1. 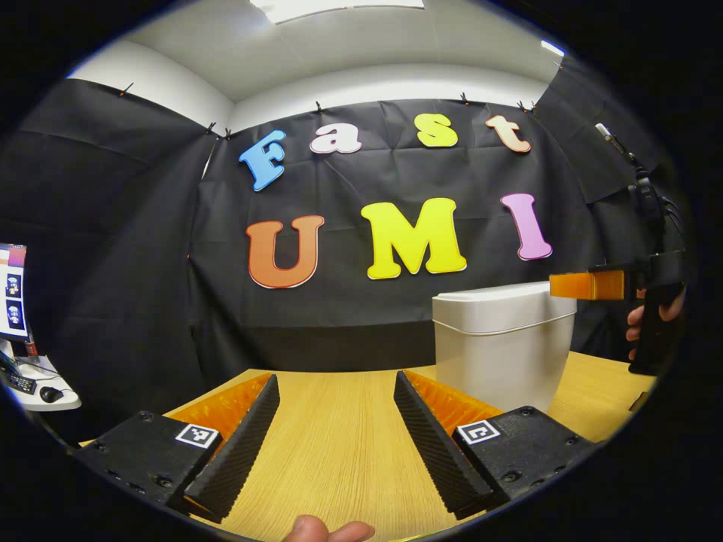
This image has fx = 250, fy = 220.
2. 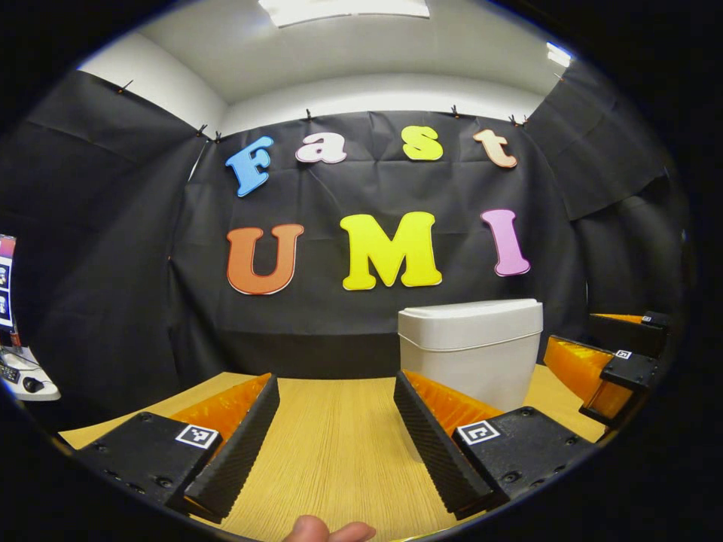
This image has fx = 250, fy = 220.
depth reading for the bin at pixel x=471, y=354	25.8 cm
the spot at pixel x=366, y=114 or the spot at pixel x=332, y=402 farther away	the spot at pixel x=366, y=114
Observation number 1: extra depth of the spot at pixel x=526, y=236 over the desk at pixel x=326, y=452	45.4 cm
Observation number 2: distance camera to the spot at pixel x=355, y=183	92.8 cm
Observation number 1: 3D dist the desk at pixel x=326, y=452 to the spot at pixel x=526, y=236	95.0 cm
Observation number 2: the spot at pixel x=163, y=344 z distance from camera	63.3 cm
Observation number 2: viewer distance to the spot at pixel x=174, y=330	69.0 cm
